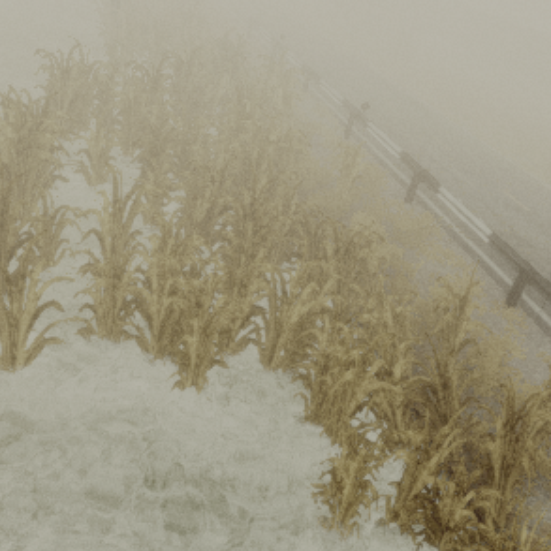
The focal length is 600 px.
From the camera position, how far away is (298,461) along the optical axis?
7077 mm

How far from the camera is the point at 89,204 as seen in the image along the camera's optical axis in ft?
38.3

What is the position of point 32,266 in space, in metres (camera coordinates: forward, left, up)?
(8.65, 3.02, 0.11)

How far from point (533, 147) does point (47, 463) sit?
2542 cm

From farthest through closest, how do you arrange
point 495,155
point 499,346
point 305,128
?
point 495,155 > point 305,128 > point 499,346

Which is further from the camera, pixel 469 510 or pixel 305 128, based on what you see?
pixel 305 128

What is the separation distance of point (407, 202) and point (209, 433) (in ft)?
30.8

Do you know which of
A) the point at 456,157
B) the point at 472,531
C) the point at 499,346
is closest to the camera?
the point at 472,531

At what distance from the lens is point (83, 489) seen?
6.28 metres

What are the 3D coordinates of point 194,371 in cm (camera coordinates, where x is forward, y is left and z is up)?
(732, 87, -112)

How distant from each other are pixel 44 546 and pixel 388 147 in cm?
1367

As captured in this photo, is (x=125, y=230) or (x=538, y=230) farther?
(x=538, y=230)

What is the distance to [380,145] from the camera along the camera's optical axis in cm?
1883

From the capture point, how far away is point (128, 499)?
20.5ft

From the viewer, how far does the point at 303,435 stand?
7468mm

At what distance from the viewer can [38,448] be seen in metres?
6.64

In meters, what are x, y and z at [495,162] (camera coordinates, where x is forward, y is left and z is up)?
(21.29, -8.19, 4.22)

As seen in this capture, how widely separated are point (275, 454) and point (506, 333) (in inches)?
198

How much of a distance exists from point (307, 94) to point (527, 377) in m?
16.7

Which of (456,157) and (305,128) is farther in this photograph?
(456,157)

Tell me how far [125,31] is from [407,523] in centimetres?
1694
